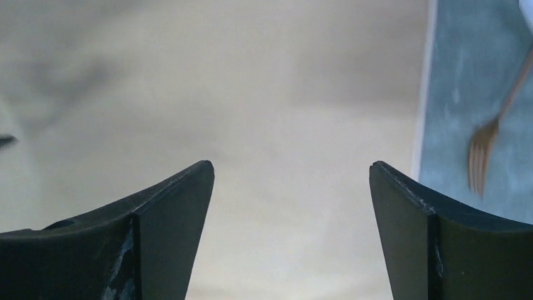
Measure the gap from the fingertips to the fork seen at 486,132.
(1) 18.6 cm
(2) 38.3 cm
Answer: (1) 18.6 cm
